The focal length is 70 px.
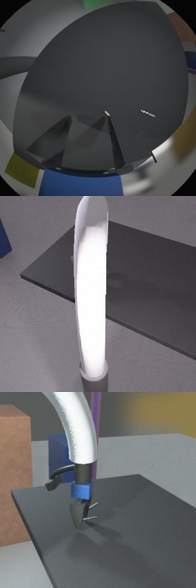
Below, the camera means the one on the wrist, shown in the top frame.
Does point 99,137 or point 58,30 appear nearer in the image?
point 99,137

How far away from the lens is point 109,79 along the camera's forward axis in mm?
106

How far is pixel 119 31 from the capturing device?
76 mm

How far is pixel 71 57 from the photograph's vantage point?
0.089m

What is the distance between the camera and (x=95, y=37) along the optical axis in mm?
80

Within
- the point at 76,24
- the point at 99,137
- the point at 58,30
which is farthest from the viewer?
the point at 58,30

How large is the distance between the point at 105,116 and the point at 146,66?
113 millimetres

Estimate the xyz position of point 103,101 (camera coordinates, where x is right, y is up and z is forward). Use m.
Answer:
(0.008, -0.006, 0.119)

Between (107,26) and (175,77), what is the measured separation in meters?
0.187

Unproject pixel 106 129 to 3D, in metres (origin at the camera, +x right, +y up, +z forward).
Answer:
(0.018, -0.064, 0.144)

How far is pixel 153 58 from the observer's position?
0.305 feet

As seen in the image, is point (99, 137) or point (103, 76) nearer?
point (103, 76)

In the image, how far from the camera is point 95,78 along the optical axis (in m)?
0.104

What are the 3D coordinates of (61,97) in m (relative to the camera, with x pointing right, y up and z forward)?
(-0.058, 0.001, 0.111)

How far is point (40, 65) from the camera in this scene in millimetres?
86

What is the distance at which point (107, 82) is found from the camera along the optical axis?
0.107m

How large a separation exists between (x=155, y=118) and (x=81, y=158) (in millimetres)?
274

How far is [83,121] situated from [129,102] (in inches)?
3.52

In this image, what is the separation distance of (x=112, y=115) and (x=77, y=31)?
0.148 metres

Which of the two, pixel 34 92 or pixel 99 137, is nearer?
pixel 34 92

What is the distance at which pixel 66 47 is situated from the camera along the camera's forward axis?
3.24 inches

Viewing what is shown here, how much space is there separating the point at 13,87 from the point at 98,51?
6.561 feet

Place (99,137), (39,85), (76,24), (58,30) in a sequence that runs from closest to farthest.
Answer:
(76,24) < (39,85) < (99,137) < (58,30)
